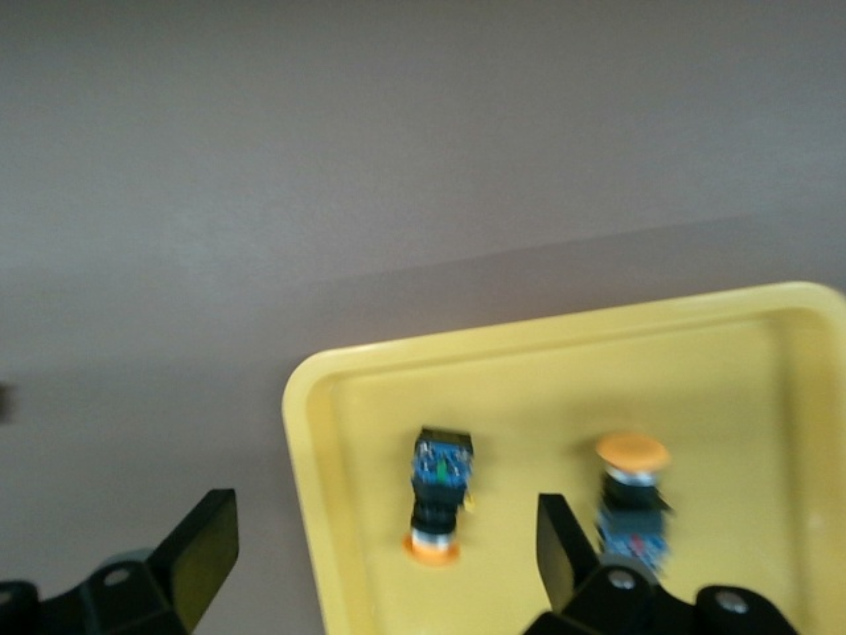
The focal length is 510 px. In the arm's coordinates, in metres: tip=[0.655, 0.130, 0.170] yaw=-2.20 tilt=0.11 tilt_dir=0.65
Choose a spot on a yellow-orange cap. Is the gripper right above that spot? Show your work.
Yellow-orange cap: pixel (632, 453)
Where the gripper would land: (433, 389)
Error right in the image ~ 0.118 m
Error up in the image ~ -0.031 m
Image right, in the arm's axes = (cos(yaw), sin(yaw)) = (cos(-2.20), sin(-2.20)) = (-0.589, -0.808)
Image up, in the arm's axes = (-sin(yaw), cos(yaw)) = (0.808, -0.589)
Move = error right * image right + error up * image up = 0.118 * (-0.589, -0.808) + (-0.031) * (0.808, -0.589) = (-0.095, -0.077) m
New position = tip + move = (0.655, 0.130) + (-0.095, -0.077) = (0.560, 0.053) m
Distance to move = sqrt((-0.095)**2 + (-0.077)**2) = 0.122 m
Lined up (within 0.02 m)? 0.122 >= 0.02, so no
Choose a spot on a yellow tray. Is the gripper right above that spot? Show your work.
Yellow tray: pixel (730, 376)
Where the gripper would land: (433, 389)
Error right in the image ~ 0.183 m
Error up in the image ~ 0.010 m
Image right, in the arm's axes = (cos(yaw), sin(yaw)) = (cos(-2.20), sin(-2.20)) = (-0.589, -0.808)
Image up, in the arm's axes = (-sin(yaw), cos(yaw)) = (0.808, -0.589)
Move = error right * image right + error up * image up = 0.183 * (-0.589, -0.808) + 0.010 * (0.808, -0.589) = (-0.100, -0.154) m
New position = tip + move = (0.655, 0.130) + (-0.100, -0.154) = (0.555, -0.024) m
Distance to move = sqrt((-0.100)**2 + (-0.154)**2) = 0.184 m
Lined up (within 0.02 m)? 0.184 >= 0.02, so no
